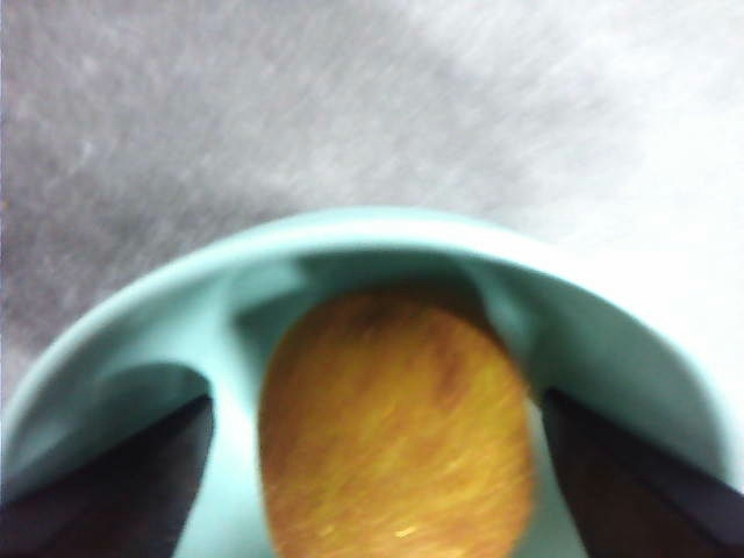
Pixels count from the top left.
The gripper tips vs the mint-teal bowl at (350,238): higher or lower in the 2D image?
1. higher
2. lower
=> 2.
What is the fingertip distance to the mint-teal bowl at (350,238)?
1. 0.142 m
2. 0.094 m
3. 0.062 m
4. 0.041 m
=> 3.
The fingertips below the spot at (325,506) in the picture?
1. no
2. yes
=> 1.
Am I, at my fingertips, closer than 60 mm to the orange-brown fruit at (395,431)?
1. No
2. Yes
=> 2.
